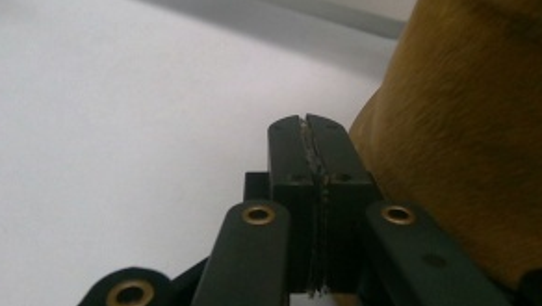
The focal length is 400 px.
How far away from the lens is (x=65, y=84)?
0.207 metres

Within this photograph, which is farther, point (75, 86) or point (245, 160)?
point (75, 86)

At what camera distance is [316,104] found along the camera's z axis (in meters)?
0.191

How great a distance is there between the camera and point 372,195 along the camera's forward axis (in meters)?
0.078

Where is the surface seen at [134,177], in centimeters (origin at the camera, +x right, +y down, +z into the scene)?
(-5.7, 1.0, 17.0)

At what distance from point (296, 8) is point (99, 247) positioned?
0.169 metres

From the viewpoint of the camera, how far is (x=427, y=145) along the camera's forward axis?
0.100 meters

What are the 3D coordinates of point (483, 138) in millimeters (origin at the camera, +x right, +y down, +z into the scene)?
(47, -3, 89)

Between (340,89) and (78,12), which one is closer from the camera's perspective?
(340,89)

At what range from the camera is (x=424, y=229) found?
0.221ft

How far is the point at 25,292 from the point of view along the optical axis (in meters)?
0.142

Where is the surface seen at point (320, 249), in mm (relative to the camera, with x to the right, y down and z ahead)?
(10, 19, 83)

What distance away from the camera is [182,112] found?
0.191 meters

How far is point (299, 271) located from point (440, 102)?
0.050m

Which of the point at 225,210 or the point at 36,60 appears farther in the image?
the point at 36,60

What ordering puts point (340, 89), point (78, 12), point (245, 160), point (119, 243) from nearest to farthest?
point (119, 243), point (245, 160), point (340, 89), point (78, 12)

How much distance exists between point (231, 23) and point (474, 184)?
6.99 inches

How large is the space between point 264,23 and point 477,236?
0.184 metres

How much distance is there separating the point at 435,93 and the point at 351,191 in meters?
0.036

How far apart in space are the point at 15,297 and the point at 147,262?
45mm

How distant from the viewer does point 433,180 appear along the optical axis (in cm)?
8.4

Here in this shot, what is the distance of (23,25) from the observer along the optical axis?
0.241 metres

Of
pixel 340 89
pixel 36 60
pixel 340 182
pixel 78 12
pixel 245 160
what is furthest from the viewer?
pixel 78 12
